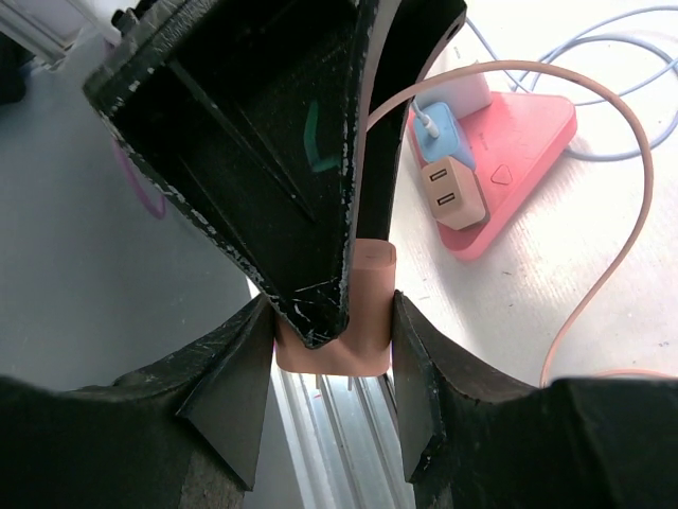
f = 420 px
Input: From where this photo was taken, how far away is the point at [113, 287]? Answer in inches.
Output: 17.5 in
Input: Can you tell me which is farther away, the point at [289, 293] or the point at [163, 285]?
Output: the point at [163, 285]
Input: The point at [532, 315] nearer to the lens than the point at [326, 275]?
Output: no
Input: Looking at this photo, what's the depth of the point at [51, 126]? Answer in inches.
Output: 22.2 in
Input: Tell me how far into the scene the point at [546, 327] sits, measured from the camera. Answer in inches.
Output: 11.9 in
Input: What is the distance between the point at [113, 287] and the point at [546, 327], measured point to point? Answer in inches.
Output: 16.6 in
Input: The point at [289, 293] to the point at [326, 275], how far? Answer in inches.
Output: 0.5 in
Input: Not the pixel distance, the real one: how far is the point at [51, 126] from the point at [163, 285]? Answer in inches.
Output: 13.1 in
